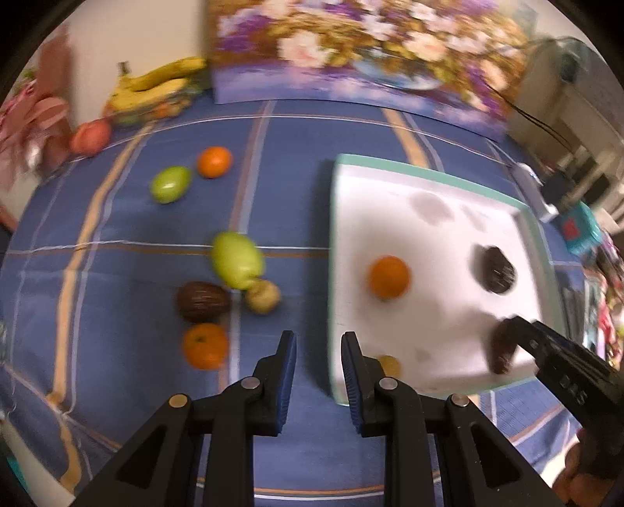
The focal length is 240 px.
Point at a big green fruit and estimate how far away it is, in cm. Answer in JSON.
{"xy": [237, 257], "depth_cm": 17.1}
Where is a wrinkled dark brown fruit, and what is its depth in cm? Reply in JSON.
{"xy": [202, 302], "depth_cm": 16.3}
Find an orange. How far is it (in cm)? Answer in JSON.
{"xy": [204, 342], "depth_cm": 14.9}
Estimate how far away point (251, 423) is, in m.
0.063
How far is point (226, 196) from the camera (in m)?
0.231
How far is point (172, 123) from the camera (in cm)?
29.1
